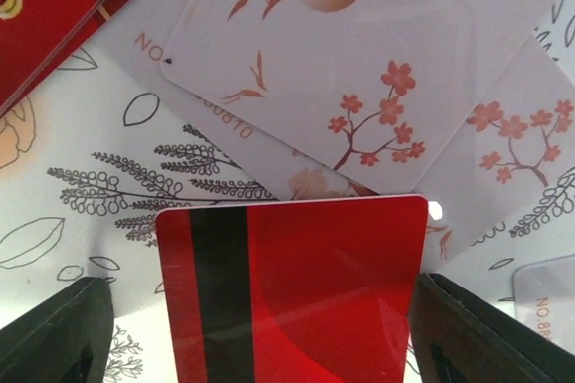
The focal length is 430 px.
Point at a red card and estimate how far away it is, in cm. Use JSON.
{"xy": [290, 274], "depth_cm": 9.1}
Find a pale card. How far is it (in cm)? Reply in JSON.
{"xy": [373, 4], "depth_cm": 7.3}
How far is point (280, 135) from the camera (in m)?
0.08
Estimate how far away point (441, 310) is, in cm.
8.1
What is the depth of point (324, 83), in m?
0.08
